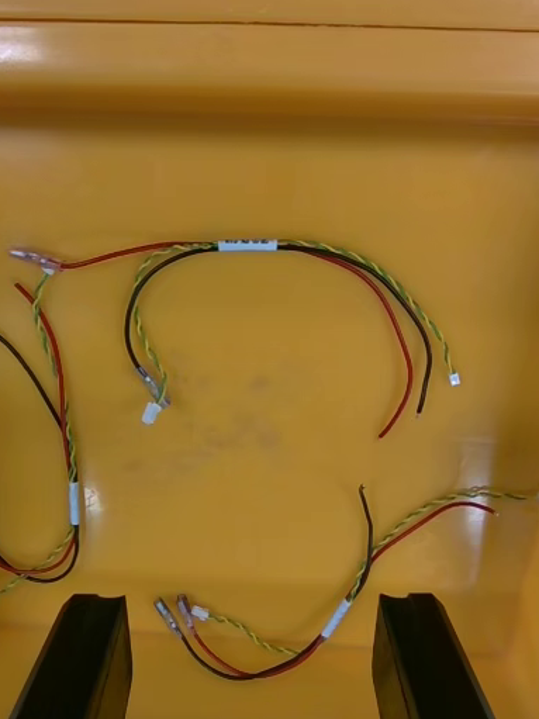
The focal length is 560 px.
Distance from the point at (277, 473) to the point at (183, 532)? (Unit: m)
~0.059 metres.
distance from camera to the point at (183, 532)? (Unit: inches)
~11.0 inches.
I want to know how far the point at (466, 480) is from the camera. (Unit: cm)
~26.5 centimetres.
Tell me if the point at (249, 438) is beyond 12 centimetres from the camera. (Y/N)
Y.
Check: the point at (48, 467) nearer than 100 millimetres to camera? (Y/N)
N.
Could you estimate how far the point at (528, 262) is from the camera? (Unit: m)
~0.224 metres.
